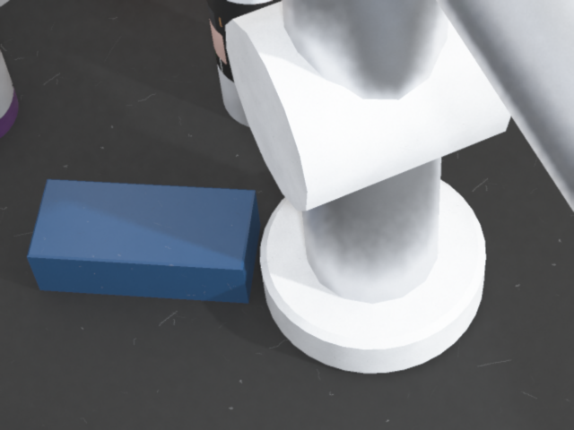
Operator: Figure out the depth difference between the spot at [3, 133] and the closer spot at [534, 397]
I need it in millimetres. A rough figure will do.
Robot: 131 millimetres
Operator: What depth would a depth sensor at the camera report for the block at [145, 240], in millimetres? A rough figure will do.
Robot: 799 millimetres
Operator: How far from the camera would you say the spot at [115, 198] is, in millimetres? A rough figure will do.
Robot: 818 millimetres
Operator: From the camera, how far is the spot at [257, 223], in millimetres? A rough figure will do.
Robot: 833 millimetres
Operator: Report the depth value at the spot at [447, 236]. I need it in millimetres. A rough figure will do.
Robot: 791 millimetres
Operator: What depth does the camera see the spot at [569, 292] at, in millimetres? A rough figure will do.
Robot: 805 millimetres
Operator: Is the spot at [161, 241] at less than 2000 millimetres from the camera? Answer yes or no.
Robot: Yes
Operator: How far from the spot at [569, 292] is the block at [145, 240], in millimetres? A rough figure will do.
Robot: 245 millimetres
